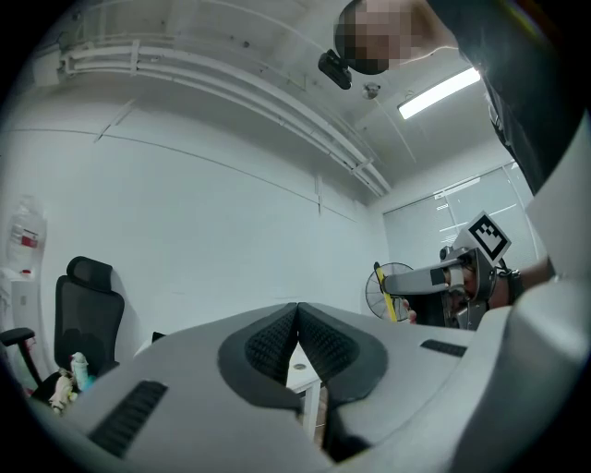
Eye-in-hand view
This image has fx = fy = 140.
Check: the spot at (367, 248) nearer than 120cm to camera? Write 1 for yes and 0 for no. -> 0
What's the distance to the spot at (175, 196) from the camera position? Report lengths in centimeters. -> 84.5cm
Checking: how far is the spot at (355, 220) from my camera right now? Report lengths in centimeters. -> 225.3cm
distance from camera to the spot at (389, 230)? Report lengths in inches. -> 87.5in
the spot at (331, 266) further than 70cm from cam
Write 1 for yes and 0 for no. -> 1
